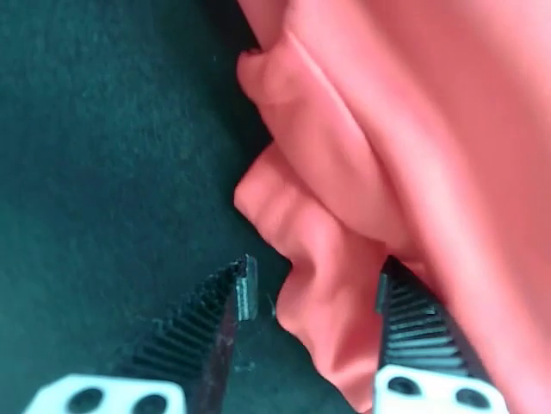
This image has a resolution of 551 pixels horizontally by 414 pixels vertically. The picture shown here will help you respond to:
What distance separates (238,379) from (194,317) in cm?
7.6

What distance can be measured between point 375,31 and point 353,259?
66 mm

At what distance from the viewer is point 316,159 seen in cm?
11.5

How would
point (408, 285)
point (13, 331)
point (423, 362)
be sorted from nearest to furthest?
point (423, 362) < point (408, 285) < point (13, 331)

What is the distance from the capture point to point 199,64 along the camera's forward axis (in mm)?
123

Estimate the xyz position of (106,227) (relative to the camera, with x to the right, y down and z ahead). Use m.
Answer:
(-0.064, 0.007, 0.140)

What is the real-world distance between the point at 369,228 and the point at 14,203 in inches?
4.82

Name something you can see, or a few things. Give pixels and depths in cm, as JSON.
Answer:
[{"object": "red shirt", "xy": [387, 129], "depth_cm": 10.5}]

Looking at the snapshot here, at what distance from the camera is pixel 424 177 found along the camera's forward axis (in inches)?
3.93

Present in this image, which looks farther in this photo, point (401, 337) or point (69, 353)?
point (69, 353)

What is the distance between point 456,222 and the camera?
100 mm

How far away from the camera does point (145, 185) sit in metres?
0.135

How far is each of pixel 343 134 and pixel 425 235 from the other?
3.6 centimetres

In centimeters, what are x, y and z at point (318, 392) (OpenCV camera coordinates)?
(1.5, 7.8, 16.4)

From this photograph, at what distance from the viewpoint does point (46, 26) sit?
11.9cm

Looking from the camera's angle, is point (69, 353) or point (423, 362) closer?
point (423, 362)

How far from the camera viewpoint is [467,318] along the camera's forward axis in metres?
0.099

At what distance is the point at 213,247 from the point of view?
143mm
